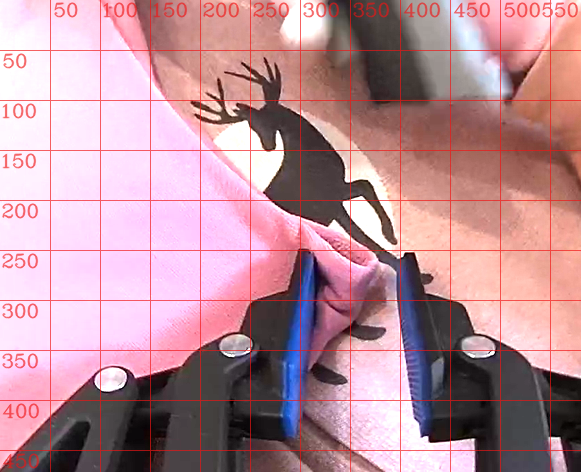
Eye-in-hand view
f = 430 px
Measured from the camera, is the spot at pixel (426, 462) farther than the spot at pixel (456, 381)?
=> yes
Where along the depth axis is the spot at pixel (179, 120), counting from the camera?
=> 5.0 inches
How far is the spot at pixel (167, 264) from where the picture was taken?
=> 4.5 inches
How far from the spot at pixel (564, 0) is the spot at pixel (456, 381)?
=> 4.6 inches
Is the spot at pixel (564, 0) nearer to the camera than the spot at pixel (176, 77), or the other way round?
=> the spot at pixel (564, 0)
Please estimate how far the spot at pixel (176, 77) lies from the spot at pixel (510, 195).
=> 5.2 inches
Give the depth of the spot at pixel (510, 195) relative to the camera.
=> 5.7 inches
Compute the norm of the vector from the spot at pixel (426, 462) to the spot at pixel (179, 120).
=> 4.8 inches
